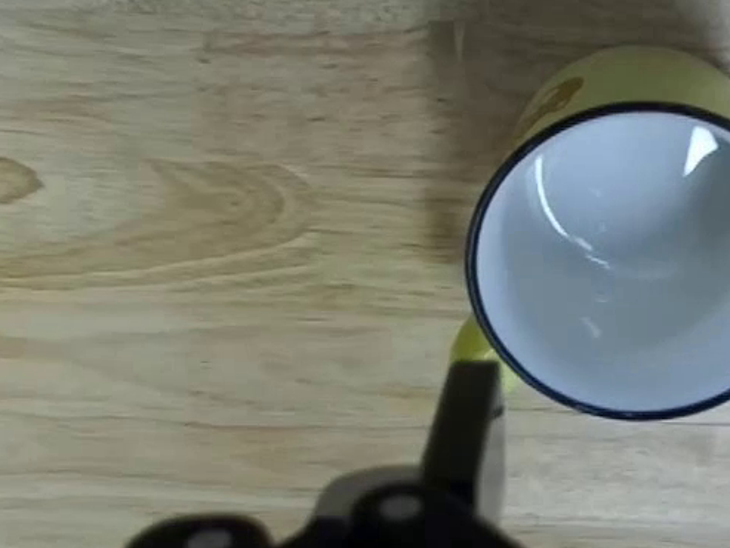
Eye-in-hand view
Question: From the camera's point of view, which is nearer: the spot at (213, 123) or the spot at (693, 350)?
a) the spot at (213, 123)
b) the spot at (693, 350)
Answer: b)

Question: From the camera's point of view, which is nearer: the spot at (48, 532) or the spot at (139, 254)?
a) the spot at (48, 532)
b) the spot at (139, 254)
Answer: b)

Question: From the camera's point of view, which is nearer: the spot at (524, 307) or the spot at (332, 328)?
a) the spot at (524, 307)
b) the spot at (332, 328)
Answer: a)

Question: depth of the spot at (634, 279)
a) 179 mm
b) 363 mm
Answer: b)

